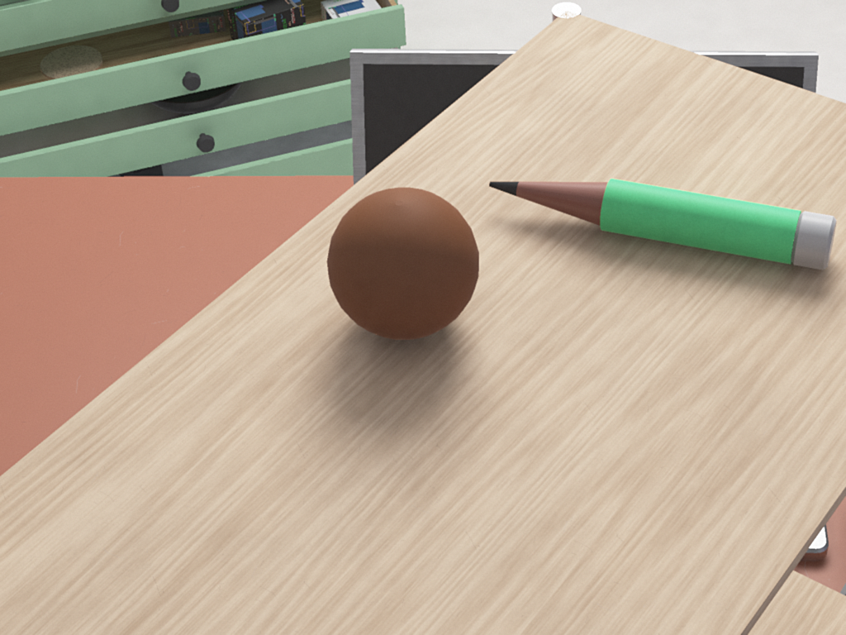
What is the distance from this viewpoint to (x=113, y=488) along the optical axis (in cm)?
42.1

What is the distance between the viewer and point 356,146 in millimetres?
1128

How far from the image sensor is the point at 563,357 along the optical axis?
17.75 inches

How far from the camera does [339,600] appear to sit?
1.281 ft

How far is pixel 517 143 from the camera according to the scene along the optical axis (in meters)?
0.528

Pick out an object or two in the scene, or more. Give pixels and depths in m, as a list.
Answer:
- ball [403,263]: 0.430 m

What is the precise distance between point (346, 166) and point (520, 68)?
194.2 centimetres

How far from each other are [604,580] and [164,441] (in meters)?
0.125

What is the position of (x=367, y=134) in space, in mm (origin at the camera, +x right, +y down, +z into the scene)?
(-39, -128, 1124)

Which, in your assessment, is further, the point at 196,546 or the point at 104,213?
the point at 104,213

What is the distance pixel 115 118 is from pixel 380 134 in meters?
1.469

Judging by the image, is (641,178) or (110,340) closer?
(641,178)

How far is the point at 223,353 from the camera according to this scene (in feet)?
1.503

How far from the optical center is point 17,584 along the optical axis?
39.9cm

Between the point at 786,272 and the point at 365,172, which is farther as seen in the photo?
the point at 365,172

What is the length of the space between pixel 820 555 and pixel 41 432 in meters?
0.530

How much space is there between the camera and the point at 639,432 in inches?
16.85

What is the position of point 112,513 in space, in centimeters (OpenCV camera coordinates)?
(-8.0, 5.1, 41.5)
